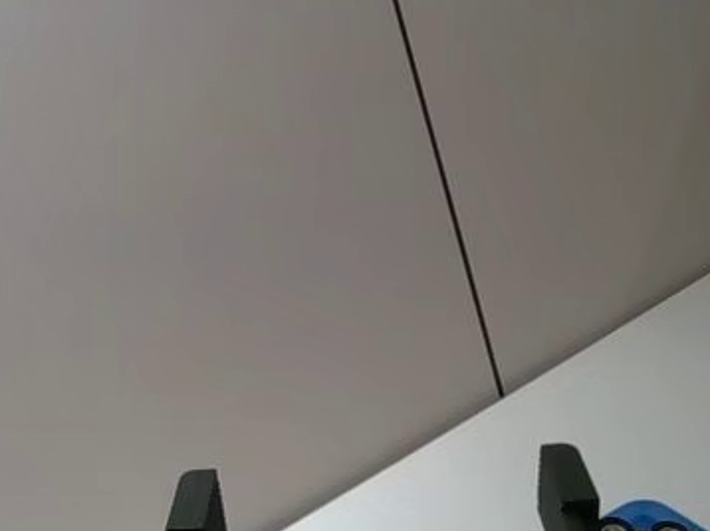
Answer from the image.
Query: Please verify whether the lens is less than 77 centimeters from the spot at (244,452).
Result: Yes.
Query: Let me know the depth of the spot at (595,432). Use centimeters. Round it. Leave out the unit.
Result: 54
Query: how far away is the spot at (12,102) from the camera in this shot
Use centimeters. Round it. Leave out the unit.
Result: 42
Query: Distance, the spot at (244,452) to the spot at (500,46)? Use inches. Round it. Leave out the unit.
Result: 13
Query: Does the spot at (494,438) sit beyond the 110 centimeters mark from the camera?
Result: No.
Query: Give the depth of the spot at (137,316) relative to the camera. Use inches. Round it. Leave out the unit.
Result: 19
